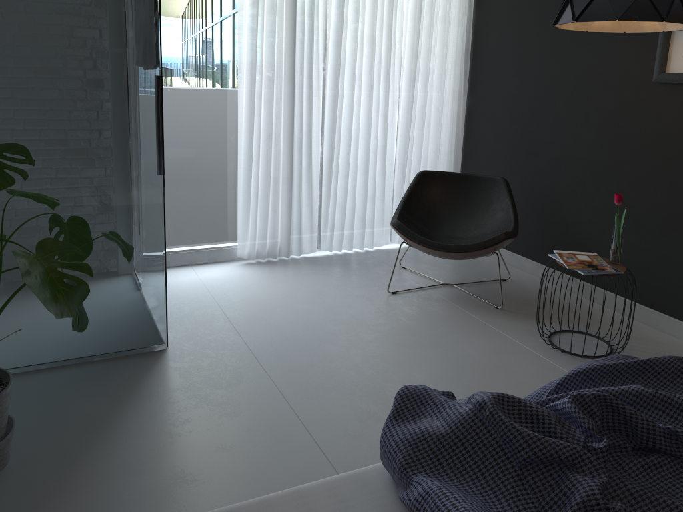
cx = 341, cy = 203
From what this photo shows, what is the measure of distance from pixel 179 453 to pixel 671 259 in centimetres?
265

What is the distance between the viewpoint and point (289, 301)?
3439 millimetres

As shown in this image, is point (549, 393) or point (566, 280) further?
point (566, 280)

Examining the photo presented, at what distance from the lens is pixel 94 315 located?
2.62 m

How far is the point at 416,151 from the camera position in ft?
14.9

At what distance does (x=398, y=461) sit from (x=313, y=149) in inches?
123

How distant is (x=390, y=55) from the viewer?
4.21 m

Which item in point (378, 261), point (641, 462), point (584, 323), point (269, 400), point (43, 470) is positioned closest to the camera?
point (641, 462)

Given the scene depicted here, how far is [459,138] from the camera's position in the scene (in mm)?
4683

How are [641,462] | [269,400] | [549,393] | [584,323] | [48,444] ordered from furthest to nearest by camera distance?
[584,323] > [269,400] > [48,444] > [549,393] > [641,462]

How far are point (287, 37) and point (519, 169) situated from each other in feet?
6.06

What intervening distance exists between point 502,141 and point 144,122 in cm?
268

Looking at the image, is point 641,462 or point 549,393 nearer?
point 641,462

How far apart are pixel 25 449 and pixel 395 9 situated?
135 inches

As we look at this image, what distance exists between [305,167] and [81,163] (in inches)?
74.5

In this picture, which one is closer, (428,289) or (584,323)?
(584,323)

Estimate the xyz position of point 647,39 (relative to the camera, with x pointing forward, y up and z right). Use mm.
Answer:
(3211, 897, 1670)

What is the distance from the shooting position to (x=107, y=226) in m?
2.57

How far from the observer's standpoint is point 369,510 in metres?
1.20

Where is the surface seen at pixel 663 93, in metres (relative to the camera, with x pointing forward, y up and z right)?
(3.15, 0.59, 1.72)

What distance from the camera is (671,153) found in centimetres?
313

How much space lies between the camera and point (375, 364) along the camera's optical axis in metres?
2.73

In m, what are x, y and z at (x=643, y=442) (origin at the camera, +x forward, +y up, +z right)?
(1.23, -0.50, 0.63)
